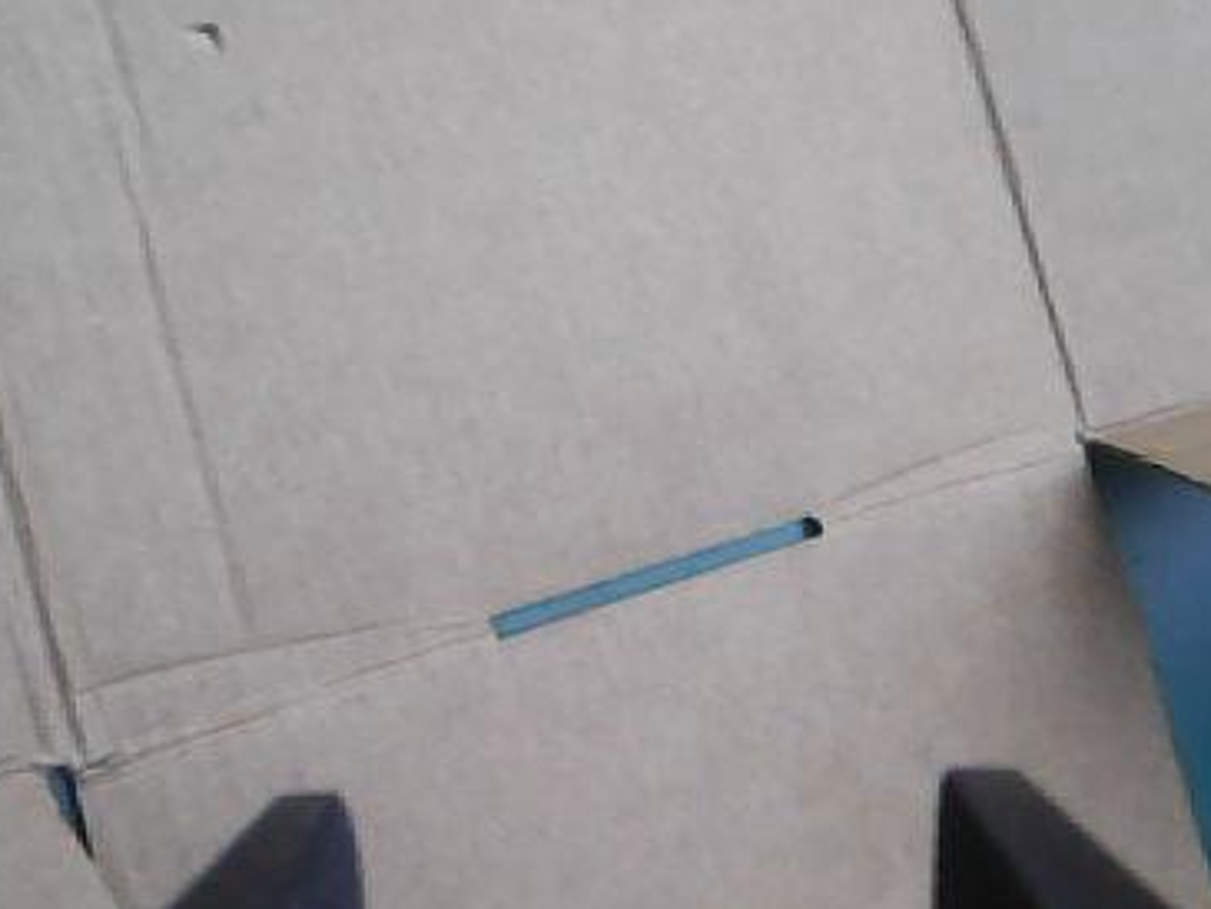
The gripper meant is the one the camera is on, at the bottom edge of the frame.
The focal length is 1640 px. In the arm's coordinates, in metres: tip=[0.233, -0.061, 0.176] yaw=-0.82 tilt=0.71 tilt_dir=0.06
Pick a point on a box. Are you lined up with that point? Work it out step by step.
Box: at (515, 190)
Spot straight below the gripper: (238, 837)
Offset right in the image ≈ 0.043 m
Offset up in the image ≈ 0.096 m
Image right, in the arm's axes = (cos(yaw), sin(yaw)) = (cos(-0.82), sin(-0.82)) = (0.682, -0.731)
Image up, in the arm's axes = (-sin(yaw), cos(yaw)) = (0.731, 0.682)
Move = offset right × image right + offset up × image up = 0.043 × (0.682, -0.731) + 0.096 × (0.731, 0.682) = (0.100, 0.034) m
New position = tip + move = (0.233, -0.061) + (0.100, 0.034) = (0.333, -0.027) m
Length of the move = √(0.100² + 0.034²) = 0.106 m
Lined up (within 0.02 m)? 0.106 ≥ 0.02, so no
